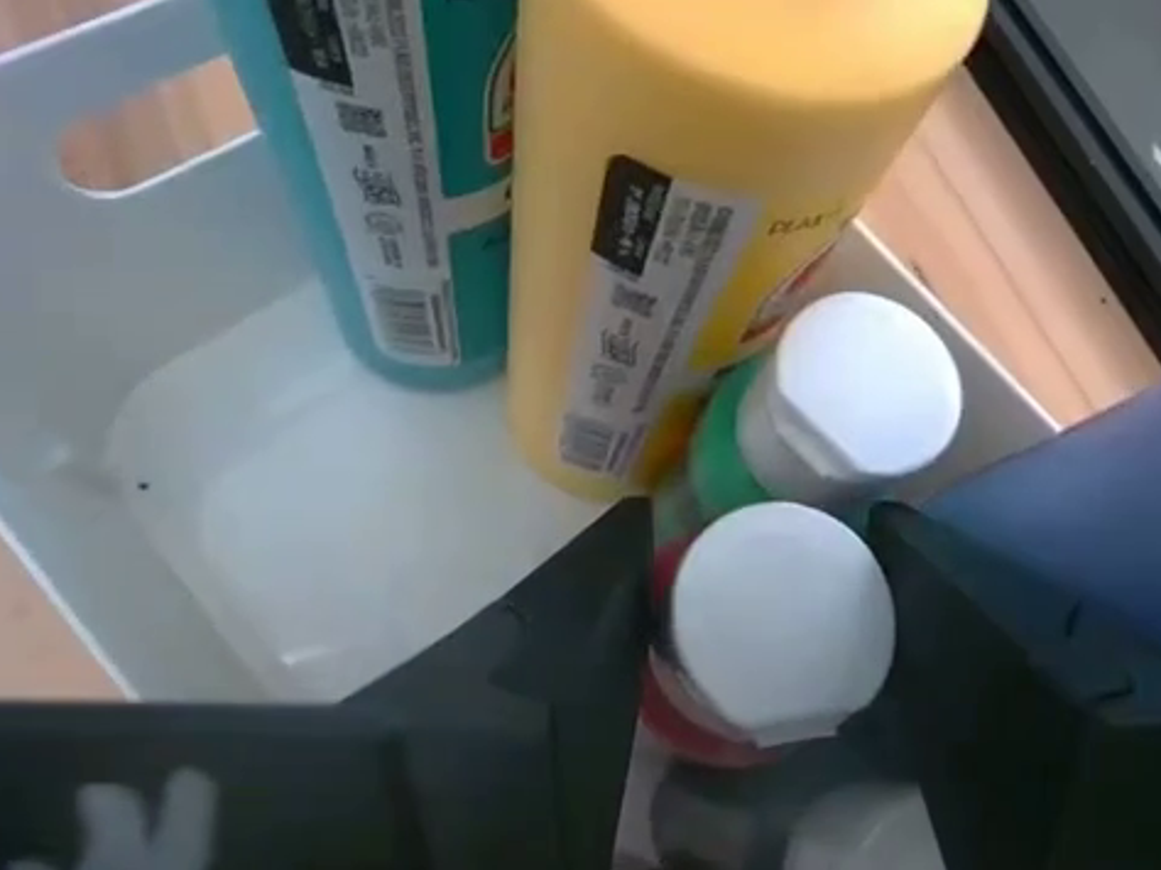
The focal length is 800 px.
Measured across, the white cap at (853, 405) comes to 1.2 inches.
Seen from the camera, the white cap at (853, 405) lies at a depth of 3.9 inches.
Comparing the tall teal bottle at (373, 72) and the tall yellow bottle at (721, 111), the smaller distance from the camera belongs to the tall yellow bottle.
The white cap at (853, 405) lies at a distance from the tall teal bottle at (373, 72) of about 2.9 inches.
